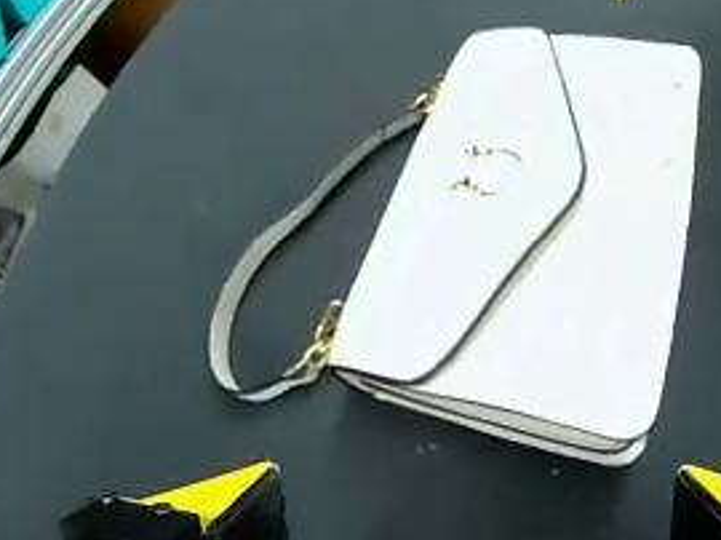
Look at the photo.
**Nearer to camera: the spot at pixel 284,164, or the spot at pixel 198,70?**
Should be the spot at pixel 284,164.

**Checking: how far is the spot at pixel 124,143 from my camera right now?**
It's about 43.9 centimeters away.

**Which lies at the greater depth: the spot at pixel 423,431 or the spot at pixel 610,249?**
The spot at pixel 423,431 is the more distant one.

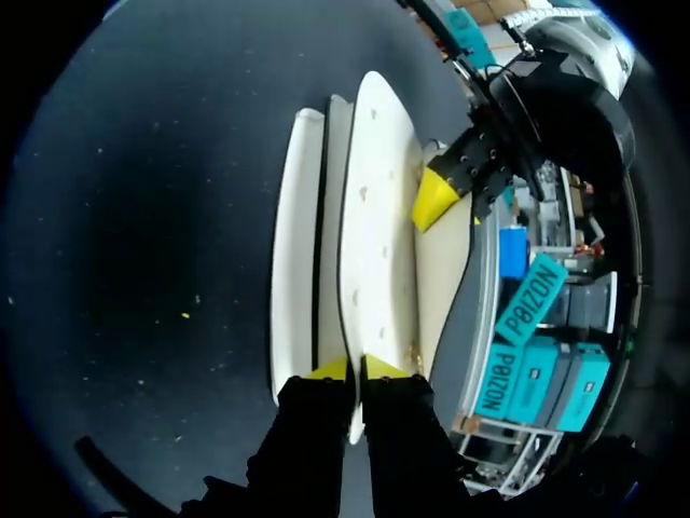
**Nearer to camera: the spot at pixel 240,116, or the spot at pixel 425,85?**
Should be the spot at pixel 240,116.

**Checking: how far is the spot at pixel 279,283 from my camera right now?**
It's about 12.4 centimeters away.

**Which lies at the greater depth: the spot at pixel 523,203 or the spot at pixel 474,399?**
The spot at pixel 523,203 is the more distant one.

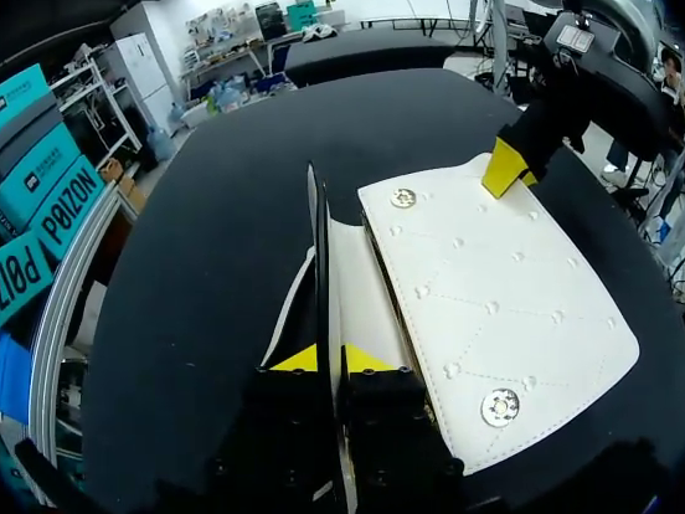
**Nearer to camera: the spot at pixel 289,56, or the spot at pixel 431,263?**
Should be the spot at pixel 431,263.

**Checking: how far is the spot at pixel 350,359 from my camera right now?**
It's about 10.3 centimeters away.

**Which lies at the greater depth: the spot at pixel 372,335 or the spot at pixel 482,52?**
The spot at pixel 482,52 is the more distant one.

